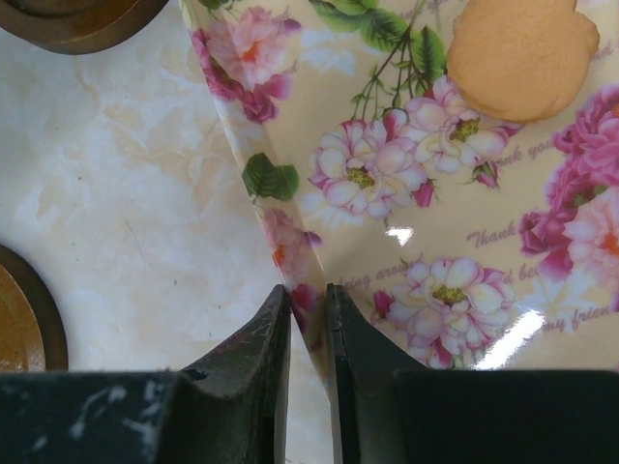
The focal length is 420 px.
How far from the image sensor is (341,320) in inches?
4.18

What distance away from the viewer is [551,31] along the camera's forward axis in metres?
0.116

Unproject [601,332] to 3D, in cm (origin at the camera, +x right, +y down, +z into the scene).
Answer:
(9.0, 3.1, 12.4)

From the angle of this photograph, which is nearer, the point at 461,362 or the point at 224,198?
the point at 461,362

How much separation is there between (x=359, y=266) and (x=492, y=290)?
0.045m

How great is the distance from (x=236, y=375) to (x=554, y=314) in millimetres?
105

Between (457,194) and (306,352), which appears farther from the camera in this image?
(306,352)

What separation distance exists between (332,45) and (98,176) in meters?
0.111

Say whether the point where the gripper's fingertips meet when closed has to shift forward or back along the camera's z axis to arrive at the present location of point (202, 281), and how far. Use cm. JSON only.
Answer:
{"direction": "forward", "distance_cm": 1.9}

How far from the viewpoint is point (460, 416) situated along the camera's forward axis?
3.1 centimetres

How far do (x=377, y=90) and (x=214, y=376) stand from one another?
10.8cm

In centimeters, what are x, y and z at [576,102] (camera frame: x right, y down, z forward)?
(8.1, -3.9, 12.3)

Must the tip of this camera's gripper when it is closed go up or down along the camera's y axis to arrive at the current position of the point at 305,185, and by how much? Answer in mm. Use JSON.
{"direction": "up", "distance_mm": 38}

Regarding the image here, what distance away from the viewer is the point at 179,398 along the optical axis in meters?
0.034

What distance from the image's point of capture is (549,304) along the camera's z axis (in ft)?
0.420

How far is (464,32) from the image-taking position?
125 millimetres

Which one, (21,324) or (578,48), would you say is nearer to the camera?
(578,48)

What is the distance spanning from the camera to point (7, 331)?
0.183 meters

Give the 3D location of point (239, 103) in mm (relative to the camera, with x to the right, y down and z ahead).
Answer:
(-25, -46, 152)

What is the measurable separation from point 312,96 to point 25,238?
0.474ft

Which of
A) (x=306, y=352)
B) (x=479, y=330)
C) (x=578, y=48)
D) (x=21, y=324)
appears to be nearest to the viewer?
(x=578, y=48)

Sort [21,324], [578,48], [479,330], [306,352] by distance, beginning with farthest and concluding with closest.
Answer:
[21,324]
[306,352]
[479,330]
[578,48]

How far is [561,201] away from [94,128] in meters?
0.181

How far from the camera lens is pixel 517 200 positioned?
0.424ft

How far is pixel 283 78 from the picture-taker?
0.152 m

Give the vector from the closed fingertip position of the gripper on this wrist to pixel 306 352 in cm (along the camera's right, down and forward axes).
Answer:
(-0.3, 2.4, 0.7)

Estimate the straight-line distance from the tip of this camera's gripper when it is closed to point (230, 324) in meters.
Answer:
0.039
